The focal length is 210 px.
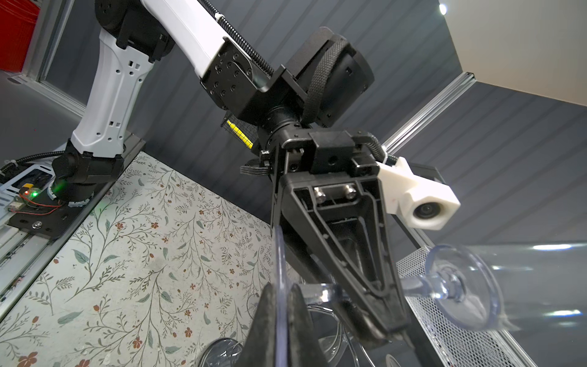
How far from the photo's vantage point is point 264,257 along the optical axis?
775 mm

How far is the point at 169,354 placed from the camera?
0.39 m

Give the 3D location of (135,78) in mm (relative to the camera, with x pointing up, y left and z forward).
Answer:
(159, 249, 348)

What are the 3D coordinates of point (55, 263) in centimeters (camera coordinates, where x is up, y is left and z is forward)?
(-13.9, 39.8, 35.9)

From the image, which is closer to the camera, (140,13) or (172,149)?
(140,13)

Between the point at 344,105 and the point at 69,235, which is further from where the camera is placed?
the point at 69,235

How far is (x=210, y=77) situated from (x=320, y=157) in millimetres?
165

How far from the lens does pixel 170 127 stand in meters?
0.70

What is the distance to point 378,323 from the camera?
0.09m

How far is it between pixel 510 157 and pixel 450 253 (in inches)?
27.62

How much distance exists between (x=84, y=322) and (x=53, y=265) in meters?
0.11

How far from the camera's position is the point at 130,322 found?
0.38 m

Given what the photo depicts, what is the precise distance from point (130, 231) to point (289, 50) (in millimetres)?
637

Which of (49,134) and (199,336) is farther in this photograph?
(49,134)

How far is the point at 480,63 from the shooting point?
68.1 cm

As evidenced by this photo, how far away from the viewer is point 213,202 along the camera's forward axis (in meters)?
0.77

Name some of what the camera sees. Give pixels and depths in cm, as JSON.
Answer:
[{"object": "stem", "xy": [327, 291], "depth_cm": 11.1}]

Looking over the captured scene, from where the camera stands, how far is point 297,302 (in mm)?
80
